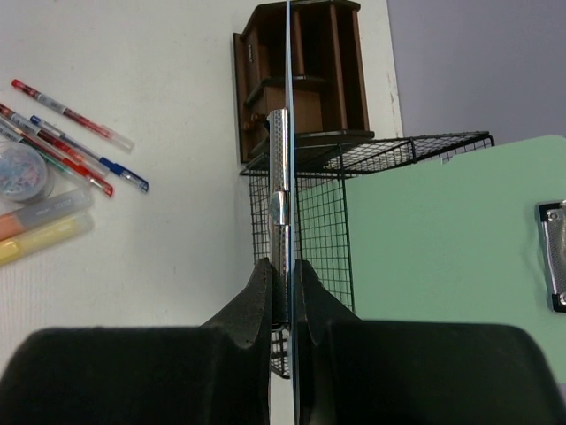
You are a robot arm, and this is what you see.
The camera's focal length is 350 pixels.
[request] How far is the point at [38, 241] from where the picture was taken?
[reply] ~38 centimeters
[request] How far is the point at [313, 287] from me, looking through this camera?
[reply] ~11 centimeters
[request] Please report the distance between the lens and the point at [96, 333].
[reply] ~3 centimeters
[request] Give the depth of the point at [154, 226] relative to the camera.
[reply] ~44 centimeters
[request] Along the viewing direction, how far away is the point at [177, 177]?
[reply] ~46 centimeters
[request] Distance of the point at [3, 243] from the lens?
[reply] ~36 centimeters
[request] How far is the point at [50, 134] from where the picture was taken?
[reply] ~40 centimeters
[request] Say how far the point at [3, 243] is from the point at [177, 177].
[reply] ~20 centimeters
